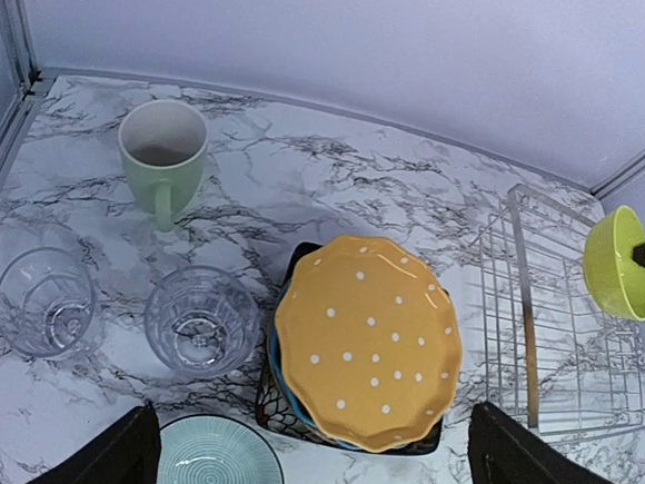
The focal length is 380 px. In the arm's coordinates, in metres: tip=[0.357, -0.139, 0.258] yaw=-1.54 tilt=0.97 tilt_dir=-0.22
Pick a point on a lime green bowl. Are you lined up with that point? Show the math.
Lime green bowl: at (619, 284)
Going straight down, the gripper lands at: (230, 426)
Gap right in the picture ≈ 0.294 m
Gap up in the picture ≈ 0.079 m
Picture right, in the arm's axes = (cos(yaw), sin(yaw)) = (cos(-1.54), sin(-1.54)) = (0.031, -1.000)
Picture up, in the arm's axes = (-sin(yaw), cos(yaw)) = (1.000, 0.031)
Move = gap right × picture right + gap up × picture up = 0.294 × (0.031, -1.000) + 0.079 × (1.000, 0.031) = (0.088, -0.292) m
New position = tip + move = (0.357, -0.139) + (0.088, -0.292) = (0.445, -0.431) m
Distance to move = √(0.088² + (-0.292)²) = 0.305 m
Lined up (within 0.02 m)? 0.305 ≥ 0.02, so no
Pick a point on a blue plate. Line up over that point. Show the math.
Blue plate: at (215, 455)
Going straight down, the gripper lands at: (230, 426)
Gap right in the picture ≈ -0.008 m
Gap up in the picture ≈ -0.027 m
Picture right, in the arm's axes = (cos(yaw), sin(yaw)) = (cos(-1.54), sin(-1.54)) = (0.031, -1.000)
Picture up, in the arm's axes = (-sin(yaw), cos(yaw)) = (1.000, 0.031)
Move = gap right × picture right + gap up × picture up = -0.008 × (0.031, -1.000) + (-0.027) × (1.000, 0.031) = (-0.027, 0.007) m
New position = tip + move = (0.357, -0.139) + (-0.027, 0.007) = (0.330, -0.132) m
Distance to move = √((-0.027)² + 0.007²) = 0.028 m
Lined up to begin with (within 0.02 m)? 0.028 ≥ 0.02, so no
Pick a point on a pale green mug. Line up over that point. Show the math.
Pale green mug: at (162, 134)
Going straight down, the gripper lands at: (230, 426)
Gap right in the picture ≈ -0.088 m
Gap up in the picture ≈ 0.252 m
Picture right, in the arm's axes = (cos(yaw), sin(yaw)) = (cos(-1.54), sin(-1.54)) = (0.031, -1.000)
Picture up, in the arm's axes = (-sin(yaw), cos(yaw)) = (1.000, 0.031)
Move = gap right × picture right + gap up × picture up = -0.088 × (0.031, -1.000) + 0.252 × (1.000, 0.031) = (0.249, 0.096) m
New position = tip + move = (0.357, -0.139) + (0.249, 0.096) = (0.606, -0.043) m
Distance to move = √(0.249² + 0.096²) = 0.267 m
Lined up to begin with (within 0.02 m)? 0.267 ≥ 0.02, so no
